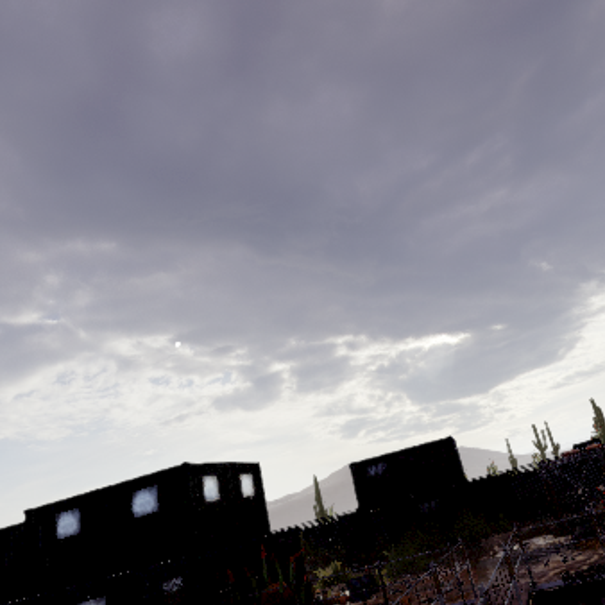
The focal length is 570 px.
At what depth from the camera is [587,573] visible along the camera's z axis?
1336 cm

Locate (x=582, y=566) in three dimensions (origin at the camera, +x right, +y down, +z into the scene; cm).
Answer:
(710, 680, 1392)

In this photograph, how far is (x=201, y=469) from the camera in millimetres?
19072

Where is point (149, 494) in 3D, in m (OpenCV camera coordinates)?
(-4.55, 6.11, 18.58)

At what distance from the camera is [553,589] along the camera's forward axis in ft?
41.6

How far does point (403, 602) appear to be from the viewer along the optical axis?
50.2 ft

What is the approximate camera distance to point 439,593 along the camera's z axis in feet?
36.3

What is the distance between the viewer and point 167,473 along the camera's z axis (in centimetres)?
1853

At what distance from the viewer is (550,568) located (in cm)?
1474

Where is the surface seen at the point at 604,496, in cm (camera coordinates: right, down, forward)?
(1066, 705, 1926)

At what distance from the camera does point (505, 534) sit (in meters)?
26.5

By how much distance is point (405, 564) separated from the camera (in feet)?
76.9
